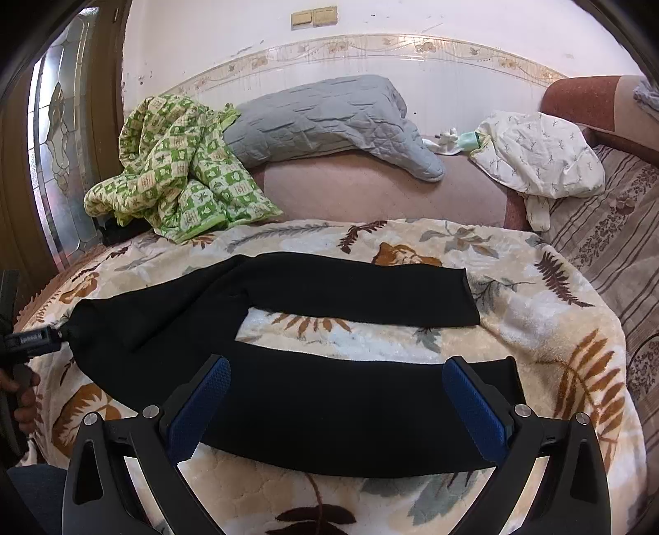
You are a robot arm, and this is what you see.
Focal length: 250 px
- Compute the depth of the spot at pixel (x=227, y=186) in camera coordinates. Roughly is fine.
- around 0.53 m
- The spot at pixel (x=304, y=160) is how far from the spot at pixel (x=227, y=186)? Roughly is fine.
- around 0.20 m
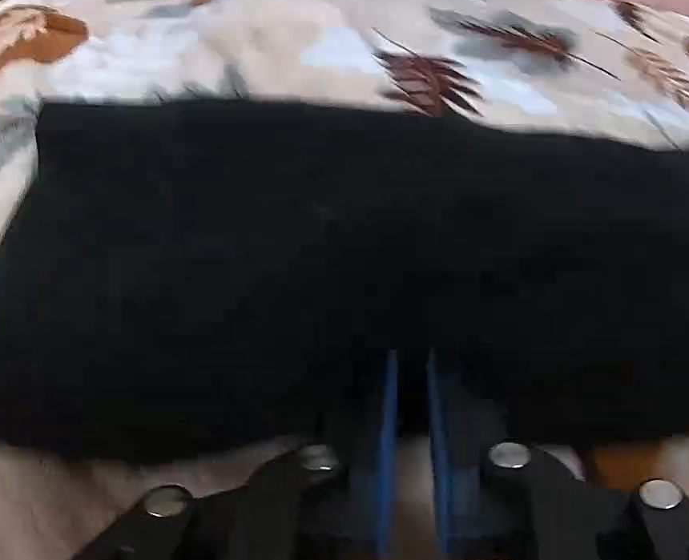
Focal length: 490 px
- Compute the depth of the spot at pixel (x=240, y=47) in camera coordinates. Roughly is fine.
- around 0.21 m
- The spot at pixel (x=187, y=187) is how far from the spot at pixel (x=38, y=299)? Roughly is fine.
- around 0.06 m
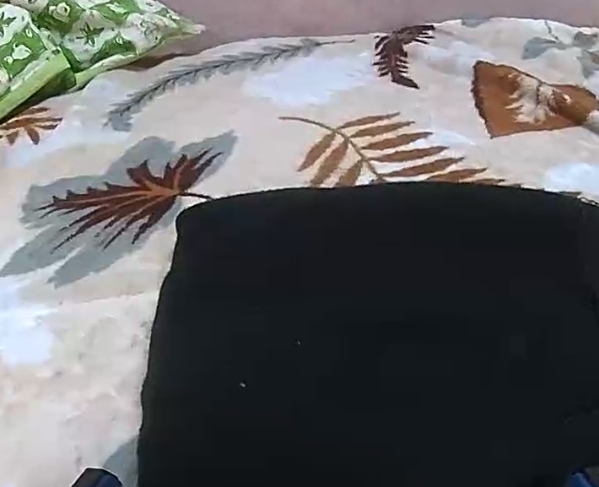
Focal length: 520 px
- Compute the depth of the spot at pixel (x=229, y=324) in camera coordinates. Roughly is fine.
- around 0.18 m
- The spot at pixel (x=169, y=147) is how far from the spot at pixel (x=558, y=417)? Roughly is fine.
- around 0.30 m
